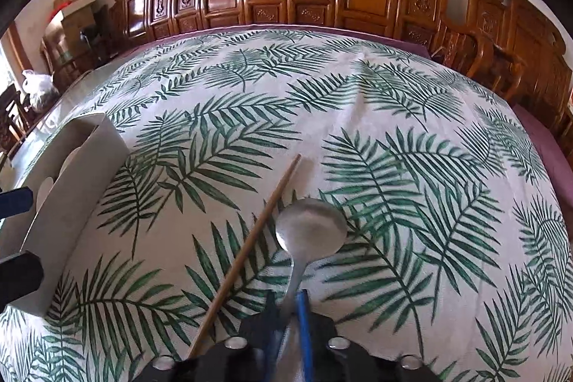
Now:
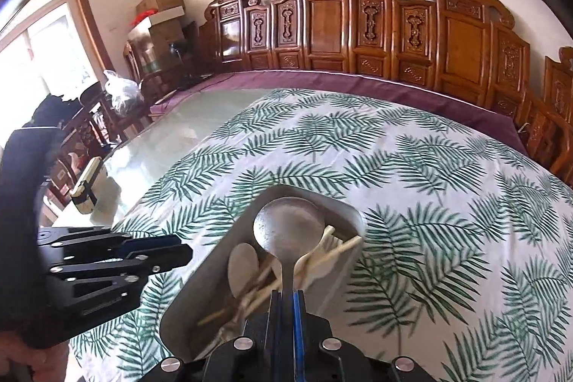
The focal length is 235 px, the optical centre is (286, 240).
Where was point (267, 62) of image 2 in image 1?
[168, 30]
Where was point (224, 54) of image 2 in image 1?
[130, 30]
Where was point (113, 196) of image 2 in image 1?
[15, 182]
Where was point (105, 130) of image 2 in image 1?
[24, 131]
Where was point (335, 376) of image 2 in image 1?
on the gripper
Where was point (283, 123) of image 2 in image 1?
[131, 75]
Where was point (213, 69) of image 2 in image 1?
[120, 47]
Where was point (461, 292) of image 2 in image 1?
[235, 169]
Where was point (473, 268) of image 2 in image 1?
[263, 139]
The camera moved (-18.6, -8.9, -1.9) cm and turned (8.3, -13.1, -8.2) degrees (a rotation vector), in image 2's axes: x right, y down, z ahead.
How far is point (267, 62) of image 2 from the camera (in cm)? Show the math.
Same point in image 1: (168, 30)
Lens distortion: too large to triangulate
Estimated depth ≈ 114.5 cm
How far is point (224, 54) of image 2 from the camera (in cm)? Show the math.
Same point in image 1: (130, 30)
Lens distortion: too large to triangulate
Estimated depth ≈ 123.8 cm
